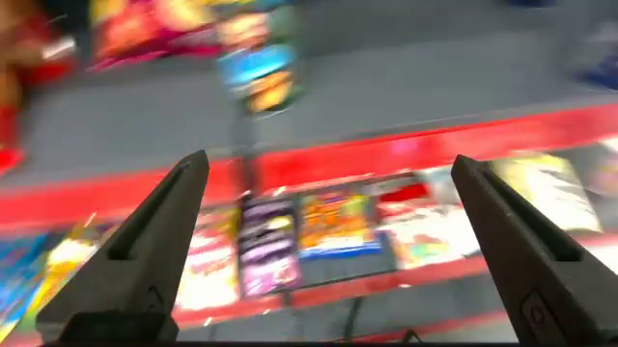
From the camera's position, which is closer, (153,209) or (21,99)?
(153,209)

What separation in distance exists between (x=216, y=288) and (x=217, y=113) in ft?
1.346

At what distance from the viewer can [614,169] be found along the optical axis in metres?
0.679

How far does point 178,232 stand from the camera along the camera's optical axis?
0.101 m

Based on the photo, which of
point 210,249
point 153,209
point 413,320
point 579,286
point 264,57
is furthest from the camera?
point 413,320

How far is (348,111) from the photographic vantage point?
31.2cm

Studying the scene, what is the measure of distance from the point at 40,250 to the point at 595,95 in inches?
41.94

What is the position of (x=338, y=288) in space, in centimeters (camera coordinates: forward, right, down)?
(62.4, 6.2, 21.9)

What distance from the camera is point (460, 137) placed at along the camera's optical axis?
0.980 ft

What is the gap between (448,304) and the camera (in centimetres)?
95.5

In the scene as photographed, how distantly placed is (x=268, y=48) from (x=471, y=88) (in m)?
0.214

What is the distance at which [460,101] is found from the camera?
1.033 feet

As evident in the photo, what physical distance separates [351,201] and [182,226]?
0.599m

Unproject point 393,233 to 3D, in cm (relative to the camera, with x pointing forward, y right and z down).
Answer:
(66.0, 18.0, 11.7)

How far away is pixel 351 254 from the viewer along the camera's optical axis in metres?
0.640

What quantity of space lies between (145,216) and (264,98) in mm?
225

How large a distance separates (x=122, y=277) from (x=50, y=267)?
87.5 centimetres

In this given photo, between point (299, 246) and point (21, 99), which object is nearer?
point (21, 99)

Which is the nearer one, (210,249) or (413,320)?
(210,249)

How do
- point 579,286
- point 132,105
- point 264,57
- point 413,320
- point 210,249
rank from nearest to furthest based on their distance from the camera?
1. point 579,286
2. point 264,57
3. point 132,105
4. point 210,249
5. point 413,320

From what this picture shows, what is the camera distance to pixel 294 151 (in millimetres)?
286

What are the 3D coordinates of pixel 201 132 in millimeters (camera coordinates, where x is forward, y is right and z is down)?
(307, -103, -44)

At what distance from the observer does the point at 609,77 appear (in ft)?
1.007
